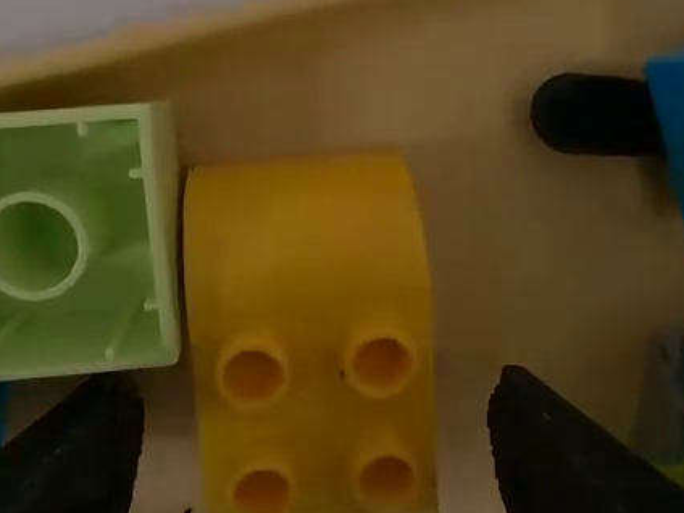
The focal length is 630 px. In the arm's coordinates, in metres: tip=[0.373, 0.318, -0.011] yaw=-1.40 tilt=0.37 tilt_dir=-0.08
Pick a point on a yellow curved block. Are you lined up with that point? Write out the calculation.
Yellow curved block: at (308, 315)
Spot straight below the gripper: (312, 402)
Gap right in the image ≈ -0.002 m
Gap up in the image ≈ 0.017 m
Image right, in the arm's axes = (cos(yaw), sin(yaw)) = (cos(-1.40), sin(-1.40)) = (0.170, -0.985)
Image up, in the arm's axes = (-sin(yaw), cos(yaw)) = (0.985, 0.170)
Move = gap right × image right + gap up × image up = -0.002 × (0.170, -0.985) + 0.017 × (0.985, 0.170) = (0.016, 0.005) m
New position = tip + move = (0.373, 0.318) + (0.016, 0.005) = (0.389, 0.323) m
Length of the move = √(0.016² + 0.005²) = 0.017 m
Lined up (within 0.02 m)? 0.017 < 0.02, so yes
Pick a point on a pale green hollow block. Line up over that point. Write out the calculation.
Pale green hollow block: at (31, 242)
Spot straight below the gripper: (312, 402)
Gap right in the image ≈ -0.037 m
Gap up in the image ≈ 0.027 m
Image right, in the arm's axes = (cos(yaw), sin(yaw)) = (cos(-1.40), sin(-1.40)) = (0.170, -0.985)
Image up, in the arm's axes = (-sin(yaw), cos(yaw)) = (0.985, 0.170)
Move = gap right × image right + gap up × image up = -0.037 × (0.170, -0.985) + 0.027 × (0.985, 0.170) = (0.020, 0.041) m
New position = tip + move = (0.373, 0.318) + (0.020, 0.041) = (0.393, 0.359) m
Length of the move = √(0.020² + 0.041²) = 0.046 m
Lined up to begin with (within 0.02 m)? 0.046 ≥ 0.02, so no
